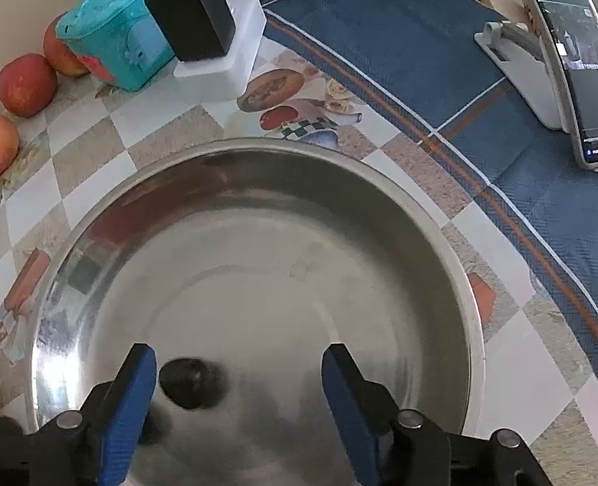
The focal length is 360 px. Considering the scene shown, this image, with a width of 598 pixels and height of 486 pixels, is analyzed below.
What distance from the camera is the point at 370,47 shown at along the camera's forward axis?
0.819 feet

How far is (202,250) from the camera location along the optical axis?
0.198m

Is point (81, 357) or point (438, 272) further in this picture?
point (81, 357)

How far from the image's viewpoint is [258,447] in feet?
0.503

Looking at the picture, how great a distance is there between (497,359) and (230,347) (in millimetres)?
140

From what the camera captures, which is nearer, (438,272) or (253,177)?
(438,272)

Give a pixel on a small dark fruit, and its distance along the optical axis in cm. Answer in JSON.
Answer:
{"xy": [187, 382], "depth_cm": 14.9}

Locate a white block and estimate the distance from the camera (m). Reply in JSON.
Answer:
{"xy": [228, 68], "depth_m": 0.224}

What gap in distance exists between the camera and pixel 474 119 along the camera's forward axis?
21.0 centimetres

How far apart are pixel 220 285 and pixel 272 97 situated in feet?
0.461

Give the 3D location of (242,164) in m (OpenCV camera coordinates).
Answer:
(-0.030, -0.043, 0.189)

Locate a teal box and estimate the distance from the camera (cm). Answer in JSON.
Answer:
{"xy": [117, 32], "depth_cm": 21.7}

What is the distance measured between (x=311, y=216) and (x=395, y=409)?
0.409 feet

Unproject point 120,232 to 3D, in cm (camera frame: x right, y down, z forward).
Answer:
(-10.5, -0.7, 19.2)

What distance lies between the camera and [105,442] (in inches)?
2.38

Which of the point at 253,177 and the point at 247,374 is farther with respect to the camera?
the point at 253,177

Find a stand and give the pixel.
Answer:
(546,94)

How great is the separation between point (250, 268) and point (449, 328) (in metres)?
0.108

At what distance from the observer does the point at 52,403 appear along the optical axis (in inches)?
5.93

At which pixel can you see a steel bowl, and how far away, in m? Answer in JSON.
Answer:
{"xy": [354, 234], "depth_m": 0.182}

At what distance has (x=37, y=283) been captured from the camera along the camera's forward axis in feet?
0.685

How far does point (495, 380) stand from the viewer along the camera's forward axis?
149 mm
